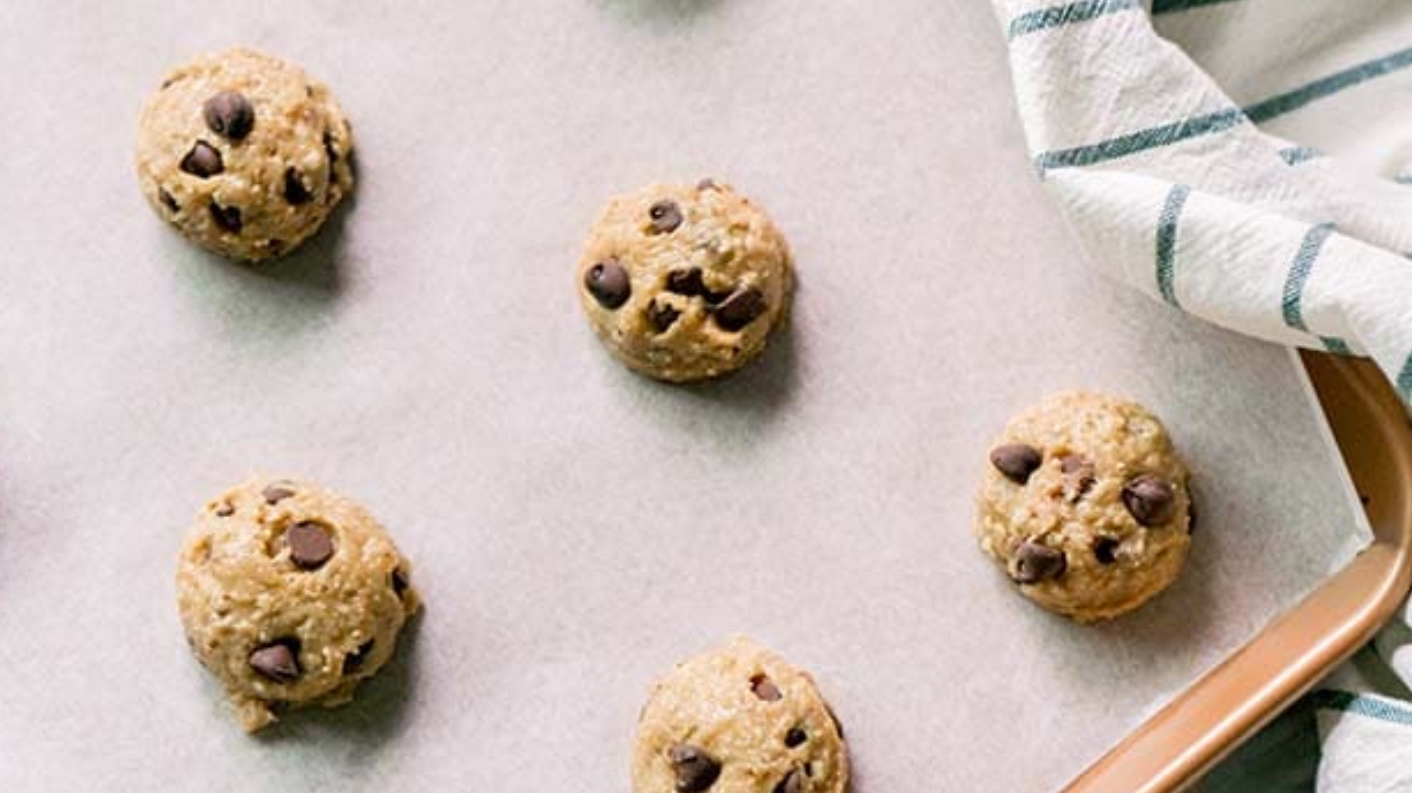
Question: Planning a pinch grasp on the cookie dough ball at column 291, row 598: how wide is it? (Unit: centimeters) Just the number.
Answer: 3.9

